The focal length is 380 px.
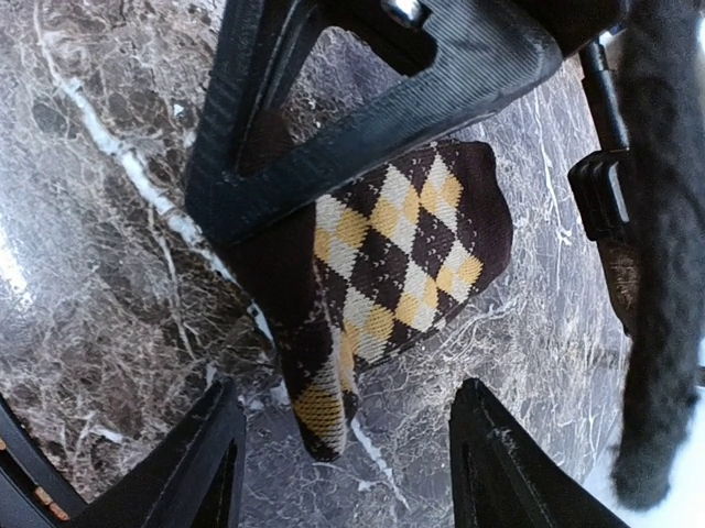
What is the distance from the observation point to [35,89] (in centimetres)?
8.5

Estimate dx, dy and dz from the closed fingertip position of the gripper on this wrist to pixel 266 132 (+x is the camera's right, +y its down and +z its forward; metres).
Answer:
(-0.018, -0.060, 0.000)

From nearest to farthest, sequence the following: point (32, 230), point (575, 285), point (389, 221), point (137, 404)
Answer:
point (32, 230)
point (137, 404)
point (389, 221)
point (575, 285)

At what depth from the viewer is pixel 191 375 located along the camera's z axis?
0.397 feet

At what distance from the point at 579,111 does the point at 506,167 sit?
6.66 inches

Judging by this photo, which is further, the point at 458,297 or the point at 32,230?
the point at 458,297

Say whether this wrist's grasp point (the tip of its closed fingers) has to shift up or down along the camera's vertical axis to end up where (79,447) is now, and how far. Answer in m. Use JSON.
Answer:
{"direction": "down", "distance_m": 0.033}

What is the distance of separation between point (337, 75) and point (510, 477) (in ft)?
0.502

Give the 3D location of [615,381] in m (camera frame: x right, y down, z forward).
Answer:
(0.378, 0.160, 0.410)

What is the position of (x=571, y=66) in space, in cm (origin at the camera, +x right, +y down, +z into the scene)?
(22.3, -19.3, 28.5)

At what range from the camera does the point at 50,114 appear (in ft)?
0.292

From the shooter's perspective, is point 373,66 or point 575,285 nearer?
point 373,66

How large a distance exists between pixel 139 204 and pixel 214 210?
4.7 centimetres

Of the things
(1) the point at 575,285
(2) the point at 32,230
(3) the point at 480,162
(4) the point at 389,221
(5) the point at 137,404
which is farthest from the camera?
(1) the point at 575,285

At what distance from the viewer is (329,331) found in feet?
0.313

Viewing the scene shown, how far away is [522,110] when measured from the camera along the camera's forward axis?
8.99 inches

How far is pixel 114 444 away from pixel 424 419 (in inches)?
5.89

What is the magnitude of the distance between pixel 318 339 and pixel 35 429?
0.340ft

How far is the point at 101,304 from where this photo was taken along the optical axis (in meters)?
0.104

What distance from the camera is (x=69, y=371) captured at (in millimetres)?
97

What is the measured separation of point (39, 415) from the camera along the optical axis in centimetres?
9.0

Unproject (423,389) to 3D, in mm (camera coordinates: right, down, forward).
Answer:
(42, 64, 184)

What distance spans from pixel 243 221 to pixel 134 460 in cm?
10.0

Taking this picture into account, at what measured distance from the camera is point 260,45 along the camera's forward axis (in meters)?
0.064

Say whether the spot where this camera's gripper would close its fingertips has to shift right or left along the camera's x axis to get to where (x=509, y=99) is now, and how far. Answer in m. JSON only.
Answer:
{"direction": "right", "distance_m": 0.026}

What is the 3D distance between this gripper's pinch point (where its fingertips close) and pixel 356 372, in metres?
0.080

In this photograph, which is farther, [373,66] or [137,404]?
[373,66]
